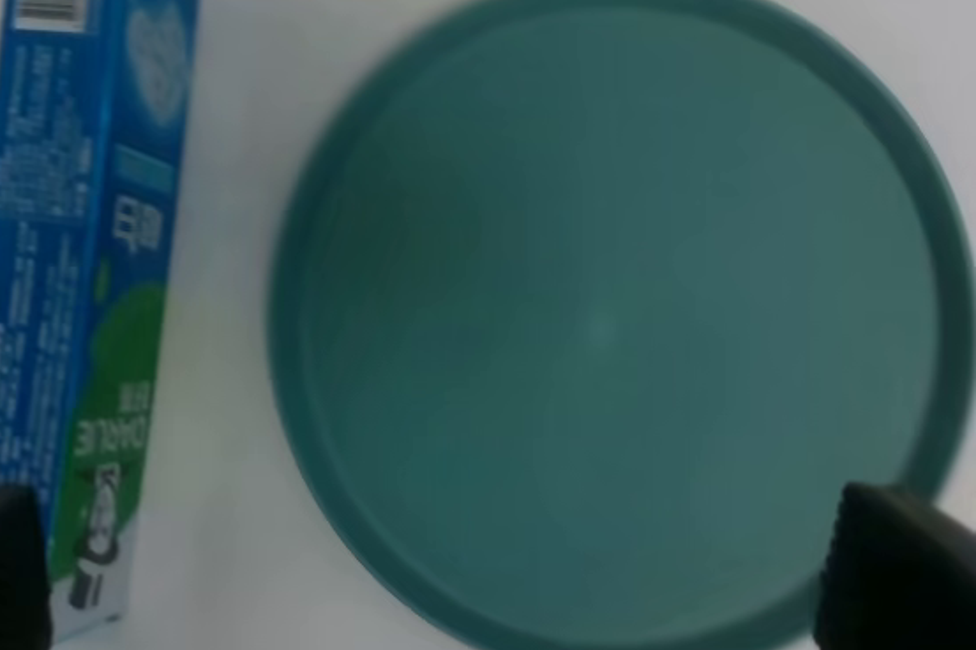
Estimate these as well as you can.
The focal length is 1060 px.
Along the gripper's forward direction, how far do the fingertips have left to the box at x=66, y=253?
0.225 m.
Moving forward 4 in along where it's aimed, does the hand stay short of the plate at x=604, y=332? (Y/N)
Y
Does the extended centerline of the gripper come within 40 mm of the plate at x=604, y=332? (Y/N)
N
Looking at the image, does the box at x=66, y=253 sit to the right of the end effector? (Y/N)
N
